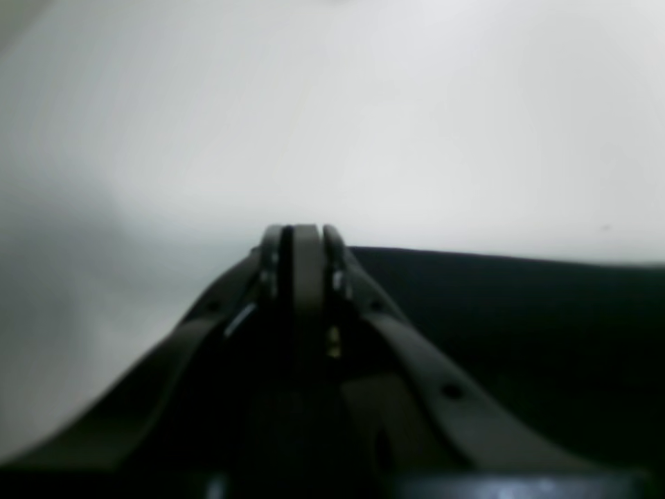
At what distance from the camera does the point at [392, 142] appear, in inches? 9.5in from the camera.
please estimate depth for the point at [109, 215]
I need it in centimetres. I'd estimate 21.7cm.
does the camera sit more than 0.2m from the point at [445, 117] yes
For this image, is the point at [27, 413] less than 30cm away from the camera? yes
